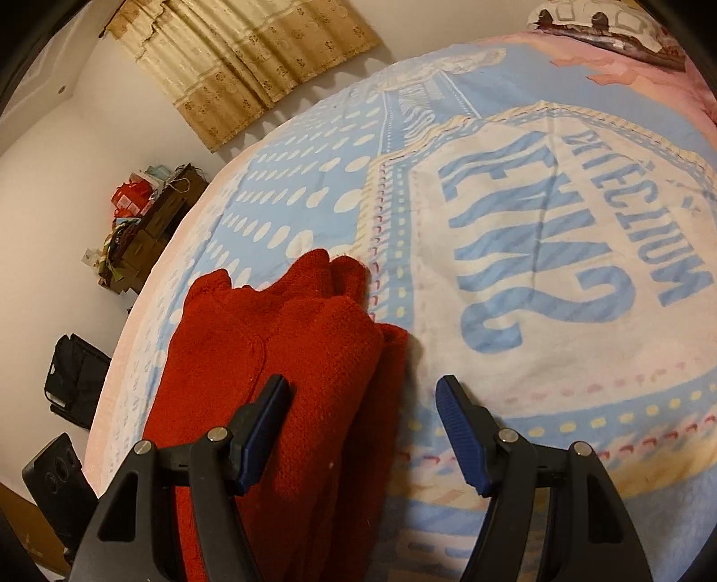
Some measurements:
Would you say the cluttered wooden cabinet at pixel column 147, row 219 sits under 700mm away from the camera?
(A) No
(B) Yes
(A)
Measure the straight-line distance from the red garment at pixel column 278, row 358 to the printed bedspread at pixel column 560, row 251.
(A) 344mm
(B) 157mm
(B)
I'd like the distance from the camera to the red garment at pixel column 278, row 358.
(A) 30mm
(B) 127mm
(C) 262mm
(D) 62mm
(B)
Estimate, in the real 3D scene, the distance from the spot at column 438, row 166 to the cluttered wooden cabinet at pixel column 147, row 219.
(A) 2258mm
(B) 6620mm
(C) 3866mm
(A)
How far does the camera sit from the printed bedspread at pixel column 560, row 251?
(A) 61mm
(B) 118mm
(B)
